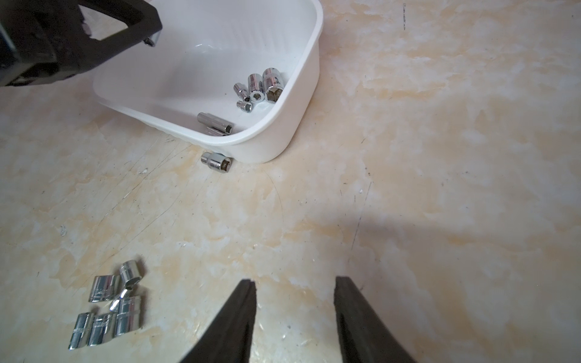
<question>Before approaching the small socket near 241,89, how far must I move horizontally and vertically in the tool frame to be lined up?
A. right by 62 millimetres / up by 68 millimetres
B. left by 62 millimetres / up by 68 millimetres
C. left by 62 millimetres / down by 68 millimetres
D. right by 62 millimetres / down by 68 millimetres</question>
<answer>B</answer>
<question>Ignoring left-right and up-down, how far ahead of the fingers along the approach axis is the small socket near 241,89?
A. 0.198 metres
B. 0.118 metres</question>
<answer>A</answer>
